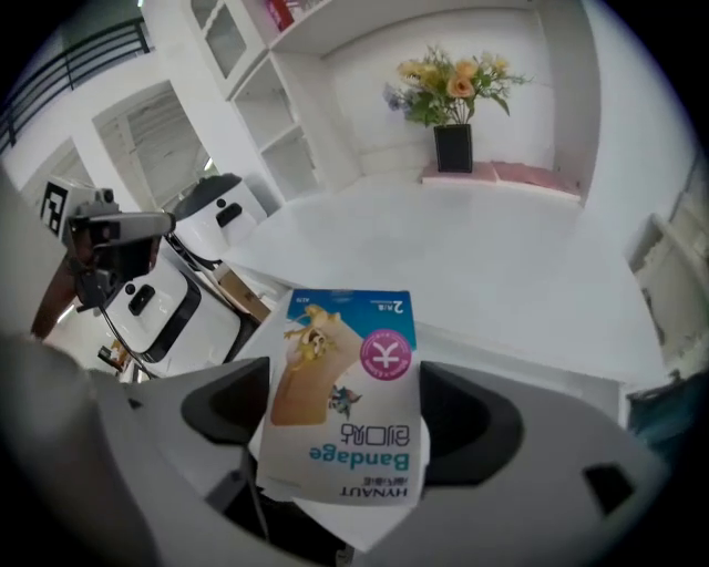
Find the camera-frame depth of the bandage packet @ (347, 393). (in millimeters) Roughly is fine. 82 millimeters
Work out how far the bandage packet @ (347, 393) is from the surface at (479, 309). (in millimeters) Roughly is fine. 150 millimeters
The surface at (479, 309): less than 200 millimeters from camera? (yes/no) yes
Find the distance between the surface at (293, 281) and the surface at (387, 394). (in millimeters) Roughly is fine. 226 millimeters
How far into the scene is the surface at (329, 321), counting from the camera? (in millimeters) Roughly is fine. 105 millimeters
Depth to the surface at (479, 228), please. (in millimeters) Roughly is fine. 211 millimeters
